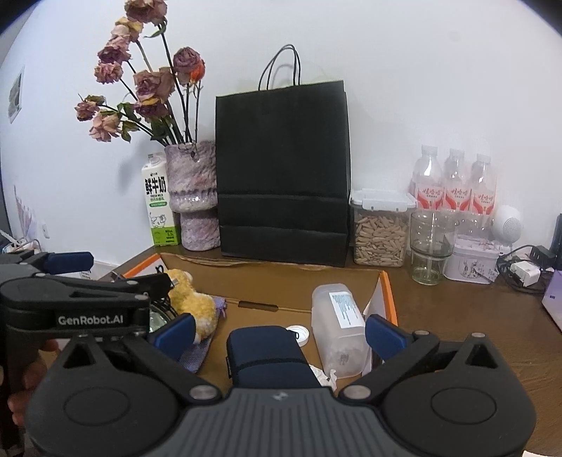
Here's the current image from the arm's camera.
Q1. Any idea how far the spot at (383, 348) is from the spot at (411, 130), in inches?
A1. 19 inches

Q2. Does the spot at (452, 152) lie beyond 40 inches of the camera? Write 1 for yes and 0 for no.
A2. 0

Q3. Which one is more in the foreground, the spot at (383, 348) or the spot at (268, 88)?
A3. the spot at (383, 348)

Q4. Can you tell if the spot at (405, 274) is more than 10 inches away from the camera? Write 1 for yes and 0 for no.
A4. 1

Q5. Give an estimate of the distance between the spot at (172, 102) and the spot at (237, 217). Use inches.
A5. 12 inches

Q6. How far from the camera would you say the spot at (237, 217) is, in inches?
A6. 20 inches

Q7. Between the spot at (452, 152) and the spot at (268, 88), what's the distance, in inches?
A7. 16 inches

